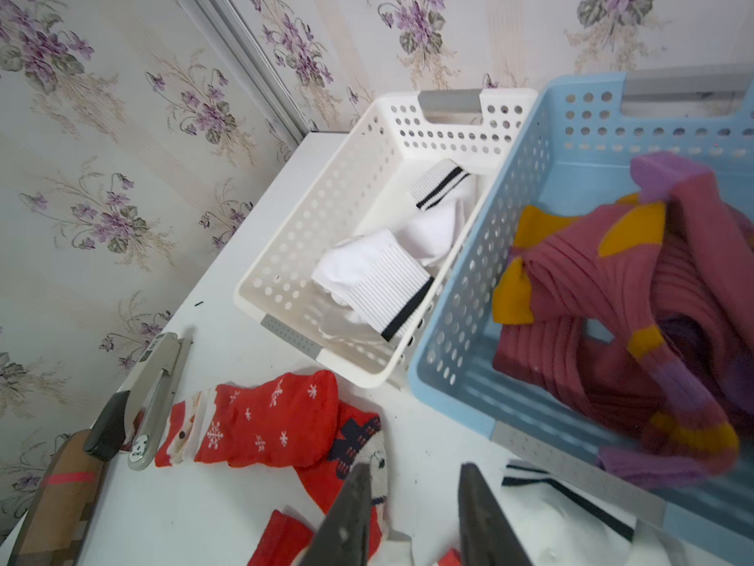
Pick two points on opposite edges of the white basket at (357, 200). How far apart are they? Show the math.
Physical span ≈ 29.8 cm
Edge pixels: (303, 352), (475, 90)
Span in pixels = √((475 - 303)² + (352 - 90)²) = 313 px
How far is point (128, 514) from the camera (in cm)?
36.2
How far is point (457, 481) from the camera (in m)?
0.26
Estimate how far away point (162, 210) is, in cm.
52.7
